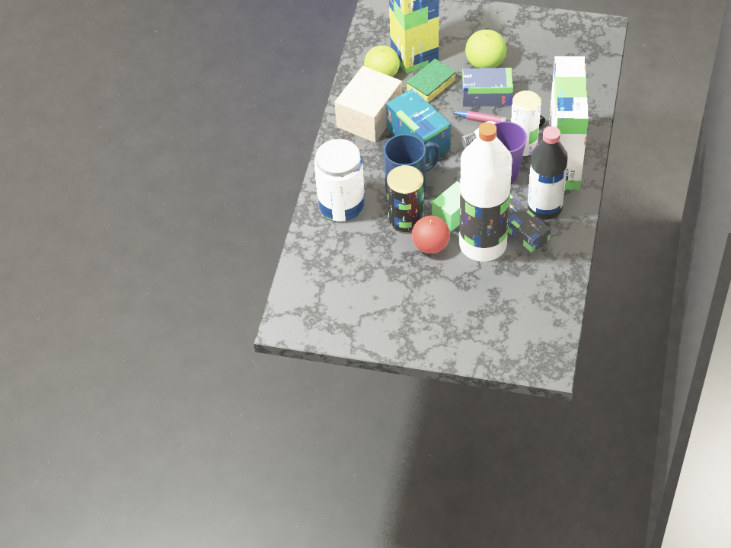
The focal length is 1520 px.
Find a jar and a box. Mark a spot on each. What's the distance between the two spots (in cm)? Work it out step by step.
Jar: pixel (339, 180), depth: about 273.8 cm
Box: pixel (366, 103), depth: about 291.6 cm
Difference in the image plane: about 16.5 cm
Depth difference = 291.6 - 273.8 = 17.8 cm
Distance = sqrt(difference in the image plane^2 + depth difference^2) = sqrt(16.5^2 + 17.8^2) = 24.3 cm
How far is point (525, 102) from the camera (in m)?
2.821
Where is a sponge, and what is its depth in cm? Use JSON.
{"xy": [432, 80], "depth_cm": 301.3}
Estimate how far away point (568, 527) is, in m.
3.160
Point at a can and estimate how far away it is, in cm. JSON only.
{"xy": [527, 117], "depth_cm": 282.6}
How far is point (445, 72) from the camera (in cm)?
302.4
